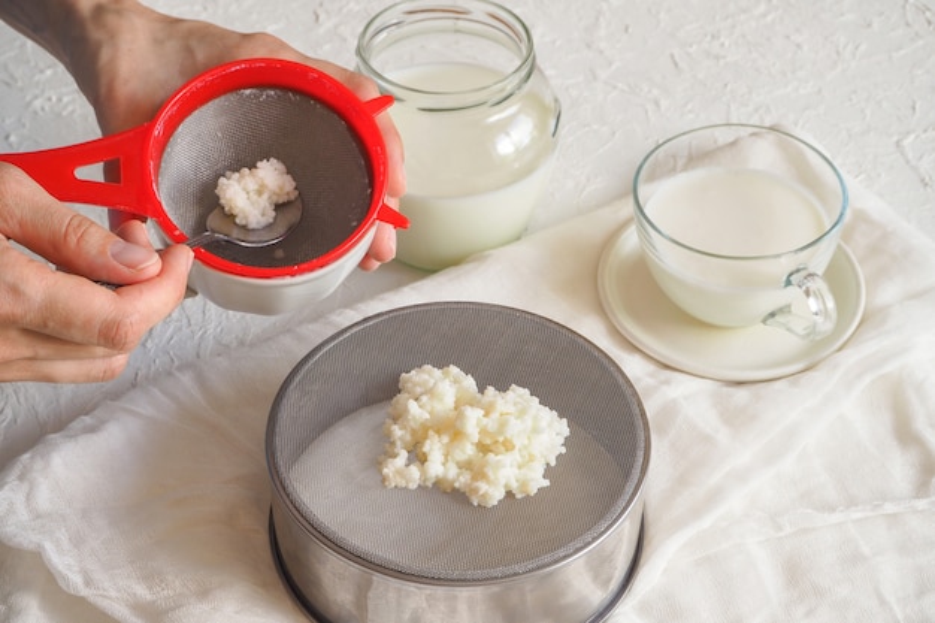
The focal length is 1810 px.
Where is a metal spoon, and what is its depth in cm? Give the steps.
Position in the image: (250, 235)
Endpoints: (185, 241), (300, 217)
Size in pixels = sqrt((300 - 185)^2 + (241 - 217)^2) = 117 px
Actual size: about 5.0 cm
Depth = focal length * actual size / size in pixels = 1810 * 5.0 / 117 = 77.4 cm
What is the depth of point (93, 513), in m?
0.779
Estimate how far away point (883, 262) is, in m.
0.880
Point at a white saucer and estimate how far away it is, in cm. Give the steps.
Position in the image: (711, 341)
Endpoints: (604, 305), (846, 338)
Size in pixels = sqrt((846 - 604)^2 + (338 - 305)^2) = 244 px
Actual size: about 11.6 cm
Depth = focal length * actual size / size in pixels = 1810 * 11.6 / 244 = 86.0 cm
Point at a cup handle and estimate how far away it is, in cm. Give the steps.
Position in the image: (814, 304)
Endpoints: (798, 336), (816, 274)
Size in pixels = sqrt((816 - 798)^2 + (336 - 274)^2) = 65 px
Actual size: about 3.0 cm
Depth = focal length * actual size / size in pixels = 1810 * 3.0 / 65 = 83.5 cm
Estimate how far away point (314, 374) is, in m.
0.791
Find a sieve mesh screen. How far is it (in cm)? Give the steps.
Position in the image: (435, 519)
Endpoints: (268, 438), (647, 447)
Size in pixels = sqrt((647 - 268)^2 + (447 - 438)^2) = 379 px
Actual size: about 16.2 cm
Depth = focal length * actual size / size in pixels = 1810 * 16.2 / 379 = 77.4 cm
